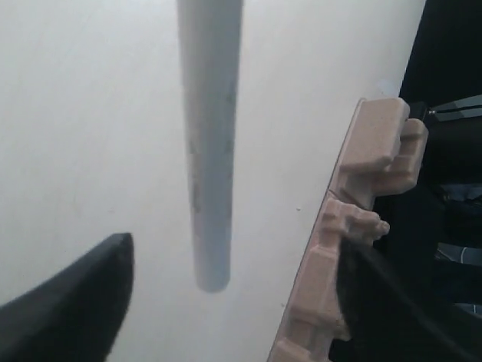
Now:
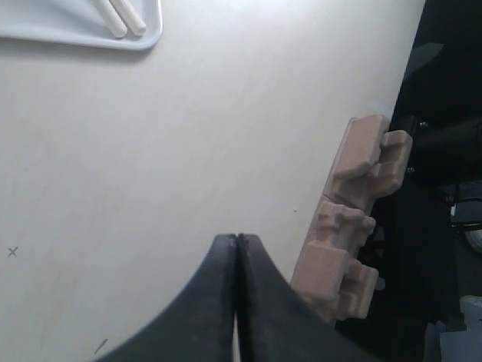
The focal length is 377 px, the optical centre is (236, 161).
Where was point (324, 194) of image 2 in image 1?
[329, 190]
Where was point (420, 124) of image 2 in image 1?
[429, 112]
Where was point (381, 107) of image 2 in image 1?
[389, 87]
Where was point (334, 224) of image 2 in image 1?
[343, 227]
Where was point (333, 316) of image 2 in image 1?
[336, 336]
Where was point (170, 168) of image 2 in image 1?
[154, 152]
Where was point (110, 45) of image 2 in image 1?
out of view
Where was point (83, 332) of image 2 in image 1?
out of view
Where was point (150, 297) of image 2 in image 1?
[123, 333]
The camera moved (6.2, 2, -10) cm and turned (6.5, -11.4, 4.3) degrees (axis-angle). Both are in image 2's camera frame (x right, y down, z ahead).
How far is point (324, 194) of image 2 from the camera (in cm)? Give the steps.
In image 1: (329, 190)
Lens distortion: small
With the camera's turn undone = (329, 190) rotated by (-6.5, 11.4, -4.3) degrees = (420, 227)
Shift in x = 420 - 324 = 96 px
Pixels from centre = 420 - 236 = 184 px
Depth = (focal length * move right - pixels from centre * move ahead) / shift = (377 * 6.2 - 184 * (-10)) / 96 = (2337.4 - (-1840)) / 96 = 4177.4 / 96 = 43.5 cm
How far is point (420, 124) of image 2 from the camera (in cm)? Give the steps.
In image 1: (429, 112)
Lens distortion: small
With the camera's turn undone = (429, 112) rotated by (-6.5, 11.4, -4.3) degrees = (530, 132)
Shift in x = 530 - 420 = 110 px
Pixels from centre = 530 - 236 = 294 px
Depth = (focal length * move right - pixels from centre * move ahead) / shift = (377 * 6.2 - 294 * (-10)) / 110 = (2337.4 - (-2940)) / 110 = 5277.4 / 110 = 48.0 cm
